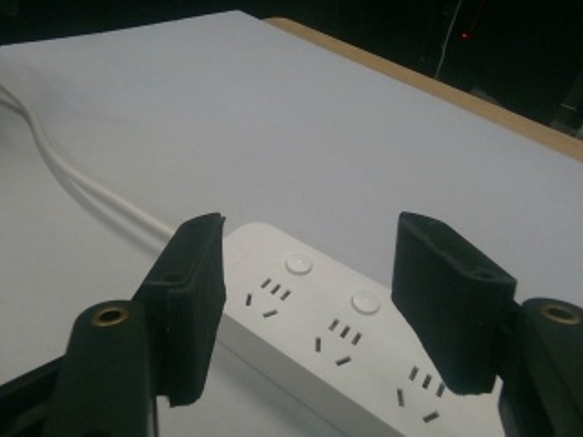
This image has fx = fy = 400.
depth of the spot at pixel 195,346 - 70 millimeters
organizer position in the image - organizer not found
distance from camera to the strip at 319,319 - 199 millimeters
